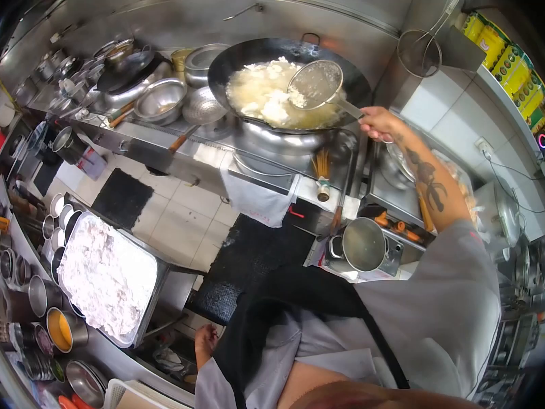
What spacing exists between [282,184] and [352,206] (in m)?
0.295

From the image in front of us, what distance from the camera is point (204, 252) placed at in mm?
1435

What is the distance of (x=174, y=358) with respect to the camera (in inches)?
26.59

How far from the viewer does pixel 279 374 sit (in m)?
0.169

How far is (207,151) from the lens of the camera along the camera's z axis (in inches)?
33.17

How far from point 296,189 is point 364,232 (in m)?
0.496

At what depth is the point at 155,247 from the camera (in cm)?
141.4

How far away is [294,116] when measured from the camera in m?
0.752

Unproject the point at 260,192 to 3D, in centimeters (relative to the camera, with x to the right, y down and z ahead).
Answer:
(-5.0, -5.3, 89.8)

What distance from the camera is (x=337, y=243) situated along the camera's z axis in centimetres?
97.0

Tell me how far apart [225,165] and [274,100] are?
0.325 metres

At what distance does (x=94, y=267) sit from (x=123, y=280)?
0.115m

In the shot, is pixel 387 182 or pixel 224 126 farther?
pixel 224 126

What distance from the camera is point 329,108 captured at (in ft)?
2.615

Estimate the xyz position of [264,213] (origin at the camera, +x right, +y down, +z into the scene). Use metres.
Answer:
(-0.042, 0.048, 1.095)

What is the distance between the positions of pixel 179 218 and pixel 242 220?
0.510 meters

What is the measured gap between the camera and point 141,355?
25.16 inches

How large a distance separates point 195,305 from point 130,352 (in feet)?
2.613

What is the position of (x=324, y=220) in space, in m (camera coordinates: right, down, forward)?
(0.382, 0.118, 1.499)
